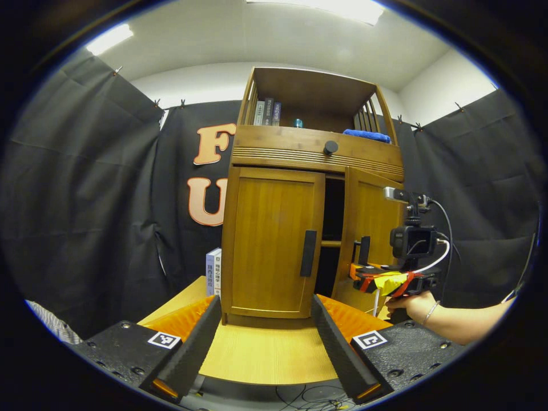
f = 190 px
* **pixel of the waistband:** not in frame
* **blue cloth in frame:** YES
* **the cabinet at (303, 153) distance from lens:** 20.1 inches
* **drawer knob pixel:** (330, 148)
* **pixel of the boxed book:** (213, 271)
